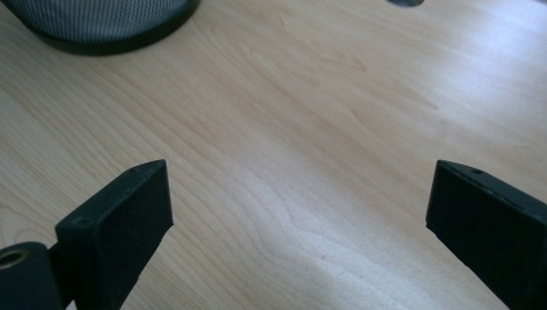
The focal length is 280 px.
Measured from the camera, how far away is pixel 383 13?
0.998ft

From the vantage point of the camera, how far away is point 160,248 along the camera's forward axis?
187 millimetres

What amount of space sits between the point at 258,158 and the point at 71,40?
0.214m

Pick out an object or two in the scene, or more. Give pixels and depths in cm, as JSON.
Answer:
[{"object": "bin", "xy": [102, 22], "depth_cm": 24.7}]

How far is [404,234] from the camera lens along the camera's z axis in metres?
0.193

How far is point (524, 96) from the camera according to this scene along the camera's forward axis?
251 millimetres

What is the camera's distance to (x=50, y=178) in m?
0.210

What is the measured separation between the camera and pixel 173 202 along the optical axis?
0.202 metres

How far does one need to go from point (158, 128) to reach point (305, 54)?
0.153m

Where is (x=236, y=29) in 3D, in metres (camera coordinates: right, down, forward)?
(-0.038, -0.130, 0.290)

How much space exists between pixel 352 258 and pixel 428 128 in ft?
0.422

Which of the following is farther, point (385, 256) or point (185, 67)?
point (185, 67)

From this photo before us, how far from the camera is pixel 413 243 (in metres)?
0.190

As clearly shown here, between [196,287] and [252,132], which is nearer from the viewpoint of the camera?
[196,287]

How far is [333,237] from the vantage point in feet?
0.629

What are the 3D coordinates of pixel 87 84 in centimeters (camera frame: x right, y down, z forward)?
(-16.9, -6.4, 25.3)

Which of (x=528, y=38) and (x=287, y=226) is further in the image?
(x=528, y=38)

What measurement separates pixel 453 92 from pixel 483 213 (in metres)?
0.223
